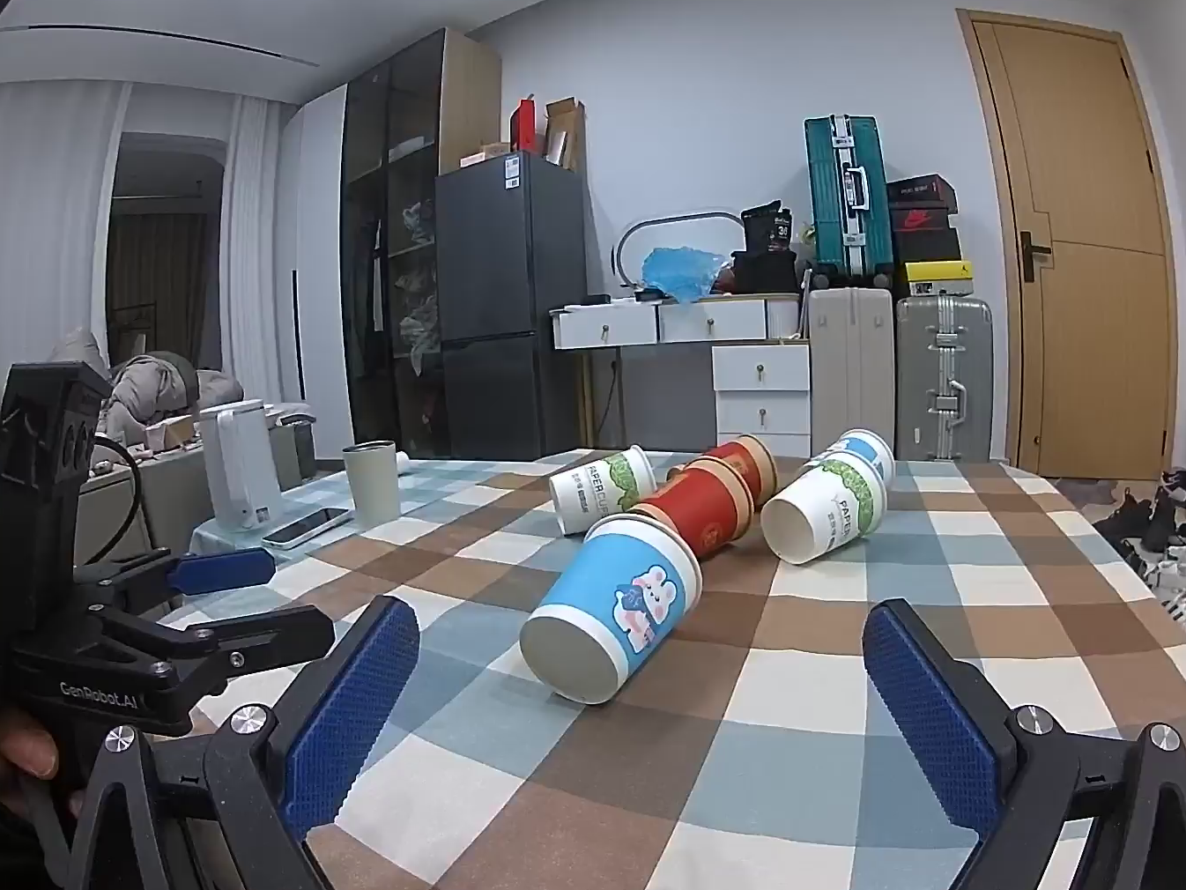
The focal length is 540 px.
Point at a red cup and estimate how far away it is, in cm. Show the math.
Location: (706, 504)
Edges: (673, 478), (725, 543)
Size in the image = sqrt((725 - 673)**2 + (543 - 478)**2) = 83 px
Actual size ~ 6.2 cm
Distance = focal length * actual size / size in the image = 540 * 6.2 / 83 = 40.3 cm
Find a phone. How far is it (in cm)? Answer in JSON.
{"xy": [290, 536], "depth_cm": 73.2}
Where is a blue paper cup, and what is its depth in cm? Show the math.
Location: (633, 579)
Edges: (564, 572), (657, 646)
Size in the image = sqrt((657 - 564)**2 + (646 - 572)**2) = 119 px
Actual size ~ 5.7 cm
Distance = focal length * actual size / size in the image = 540 * 5.7 / 119 = 25.9 cm
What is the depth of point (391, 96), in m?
2.198
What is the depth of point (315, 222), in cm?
251.0
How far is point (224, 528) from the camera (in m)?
0.754
